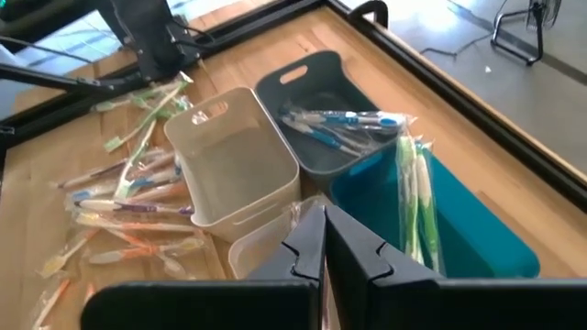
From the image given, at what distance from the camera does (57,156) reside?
0.537 metres

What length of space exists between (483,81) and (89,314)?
187.1cm

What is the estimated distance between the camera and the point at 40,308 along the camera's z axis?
0.377 meters

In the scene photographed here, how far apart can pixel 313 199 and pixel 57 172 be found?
1.559ft

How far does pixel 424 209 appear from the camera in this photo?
0.319 m

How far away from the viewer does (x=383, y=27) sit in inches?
22.44

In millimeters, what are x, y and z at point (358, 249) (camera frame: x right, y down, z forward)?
(14, 20, 70)

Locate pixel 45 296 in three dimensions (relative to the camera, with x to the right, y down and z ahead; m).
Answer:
(-0.333, 0.173, 0.385)

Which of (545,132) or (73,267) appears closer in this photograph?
(73,267)

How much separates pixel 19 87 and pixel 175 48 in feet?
1.313

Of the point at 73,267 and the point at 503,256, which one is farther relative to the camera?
the point at 73,267

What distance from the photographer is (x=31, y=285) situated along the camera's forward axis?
1.315 ft

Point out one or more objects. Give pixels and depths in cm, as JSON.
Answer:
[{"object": "white bin", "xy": [233, 160], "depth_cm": 46.6}]

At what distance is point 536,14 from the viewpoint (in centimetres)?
138.9

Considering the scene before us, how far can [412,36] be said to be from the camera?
72.83 inches

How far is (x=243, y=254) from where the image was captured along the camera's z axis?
0.326 metres

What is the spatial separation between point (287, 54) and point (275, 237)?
39.7cm

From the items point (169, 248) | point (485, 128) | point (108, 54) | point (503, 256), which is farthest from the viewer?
point (108, 54)
